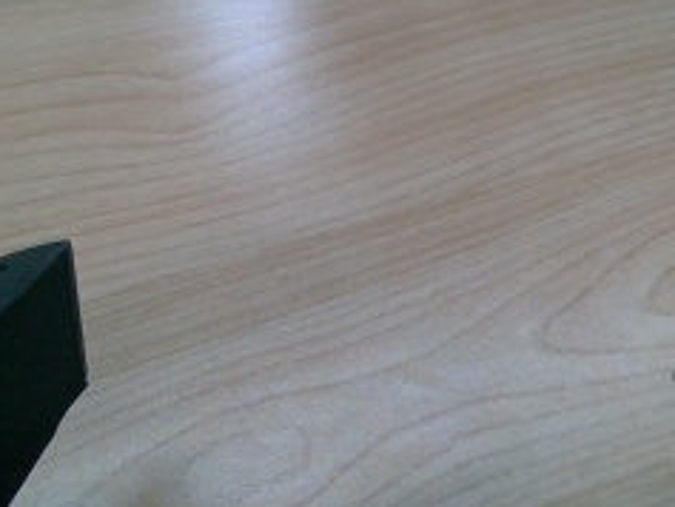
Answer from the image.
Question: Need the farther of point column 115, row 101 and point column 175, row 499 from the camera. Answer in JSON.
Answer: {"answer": "point column 115, row 101"}

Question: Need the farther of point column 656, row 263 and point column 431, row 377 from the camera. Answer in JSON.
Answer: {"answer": "point column 656, row 263"}

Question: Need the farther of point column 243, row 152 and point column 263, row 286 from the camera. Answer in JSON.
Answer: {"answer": "point column 243, row 152"}

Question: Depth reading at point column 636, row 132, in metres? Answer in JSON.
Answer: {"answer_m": 0.178}

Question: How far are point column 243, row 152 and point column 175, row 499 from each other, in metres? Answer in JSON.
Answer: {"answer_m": 0.090}

